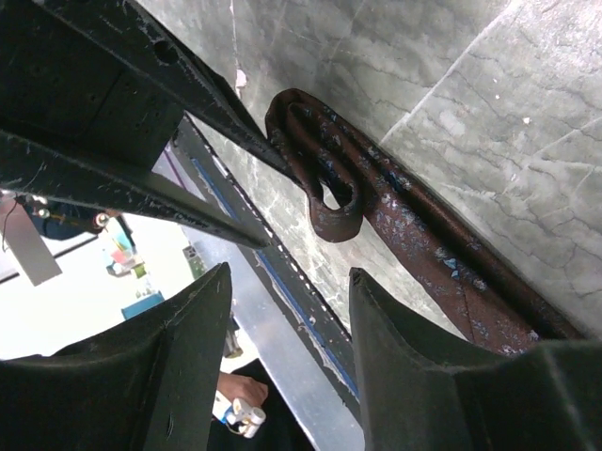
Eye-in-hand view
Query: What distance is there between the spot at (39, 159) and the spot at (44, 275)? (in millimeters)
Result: Roughly 975 millimeters.
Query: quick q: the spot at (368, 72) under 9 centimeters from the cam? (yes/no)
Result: No.
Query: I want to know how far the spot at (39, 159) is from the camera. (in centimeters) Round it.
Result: Roughly 15 centimeters.
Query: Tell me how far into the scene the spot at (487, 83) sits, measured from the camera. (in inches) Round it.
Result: Roughly 4 inches.
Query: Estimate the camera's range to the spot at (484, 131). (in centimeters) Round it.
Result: Roughly 12 centimeters.
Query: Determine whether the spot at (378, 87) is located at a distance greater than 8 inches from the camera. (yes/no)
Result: No.
